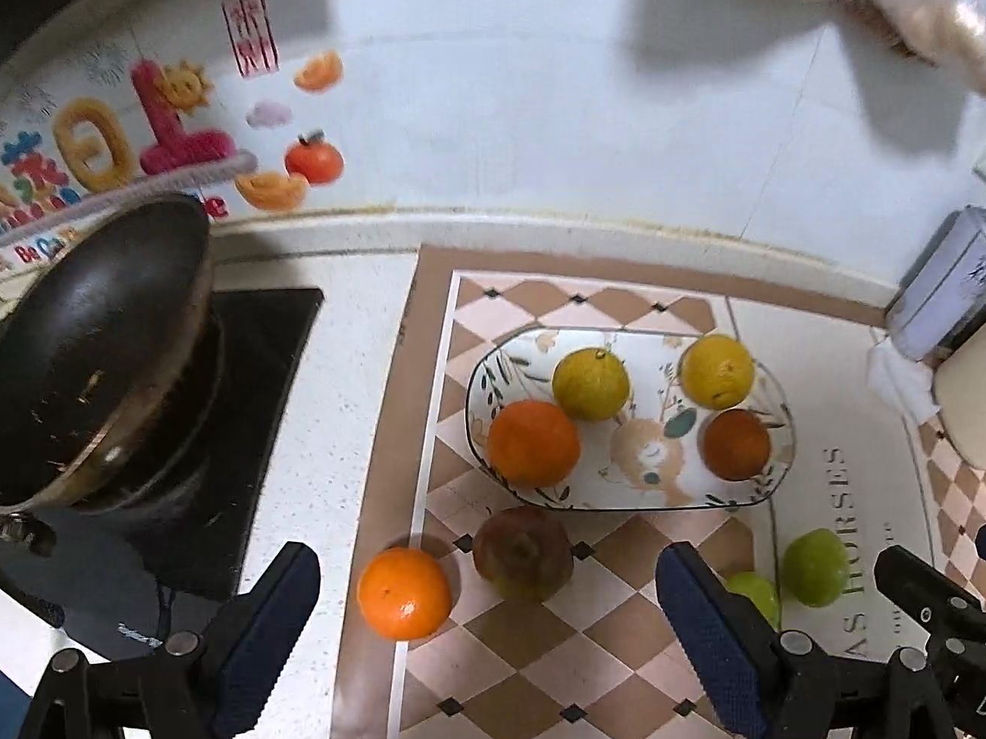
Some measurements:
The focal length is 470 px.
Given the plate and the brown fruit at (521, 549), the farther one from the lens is the plate.
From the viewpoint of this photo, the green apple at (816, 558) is 26.0 centimeters away.
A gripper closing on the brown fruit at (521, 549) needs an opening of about 5.9 centimeters.
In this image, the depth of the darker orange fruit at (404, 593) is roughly 26.2 centimeters.
